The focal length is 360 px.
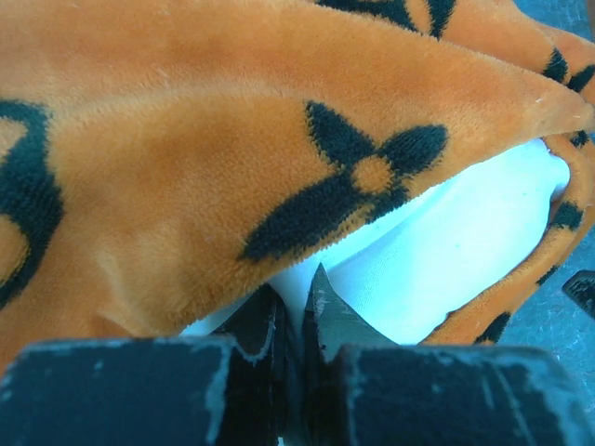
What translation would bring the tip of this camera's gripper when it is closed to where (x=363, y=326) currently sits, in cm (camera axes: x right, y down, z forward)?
(1.6, 0.5, -6.5)

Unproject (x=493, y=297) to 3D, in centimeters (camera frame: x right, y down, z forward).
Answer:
(8.4, 3.3, 15.9)

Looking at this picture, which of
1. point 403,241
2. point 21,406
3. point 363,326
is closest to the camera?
point 21,406

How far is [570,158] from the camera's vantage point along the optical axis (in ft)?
0.567

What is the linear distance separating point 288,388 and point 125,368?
66mm

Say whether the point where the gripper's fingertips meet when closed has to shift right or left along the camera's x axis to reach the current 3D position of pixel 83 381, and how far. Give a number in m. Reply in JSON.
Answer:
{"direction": "left", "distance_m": 0.018}

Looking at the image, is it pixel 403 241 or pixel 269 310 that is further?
pixel 403 241

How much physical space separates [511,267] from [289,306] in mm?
115

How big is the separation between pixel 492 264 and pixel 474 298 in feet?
0.057

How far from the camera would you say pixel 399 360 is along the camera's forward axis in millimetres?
33

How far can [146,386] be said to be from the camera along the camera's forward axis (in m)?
0.032

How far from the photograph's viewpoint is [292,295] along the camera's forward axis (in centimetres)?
10.6

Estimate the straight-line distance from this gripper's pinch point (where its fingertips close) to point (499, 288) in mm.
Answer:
91

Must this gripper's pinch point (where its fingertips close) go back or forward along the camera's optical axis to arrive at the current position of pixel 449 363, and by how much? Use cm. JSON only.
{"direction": "back", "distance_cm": 11.6}

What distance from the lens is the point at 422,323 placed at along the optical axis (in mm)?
146

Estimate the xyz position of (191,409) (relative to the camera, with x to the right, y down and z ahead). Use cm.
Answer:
(-1.1, 1.8, 3.4)

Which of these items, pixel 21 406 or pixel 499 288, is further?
pixel 499 288

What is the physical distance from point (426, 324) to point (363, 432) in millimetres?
128

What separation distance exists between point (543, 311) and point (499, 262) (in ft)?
0.830

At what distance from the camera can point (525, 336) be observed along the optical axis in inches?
13.66

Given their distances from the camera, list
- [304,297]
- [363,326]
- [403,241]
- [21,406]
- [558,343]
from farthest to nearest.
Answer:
[558,343]
[403,241]
[304,297]
[363,326]
[21,406]

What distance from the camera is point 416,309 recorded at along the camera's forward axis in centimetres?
14.5

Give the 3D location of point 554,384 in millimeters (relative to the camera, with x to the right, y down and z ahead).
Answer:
(22, 14, 32)

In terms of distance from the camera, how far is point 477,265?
0.513 ft

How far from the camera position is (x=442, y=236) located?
15.1 centimetres

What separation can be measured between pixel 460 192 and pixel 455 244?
0.023m

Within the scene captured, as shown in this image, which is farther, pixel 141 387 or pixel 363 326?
pixel 363 326
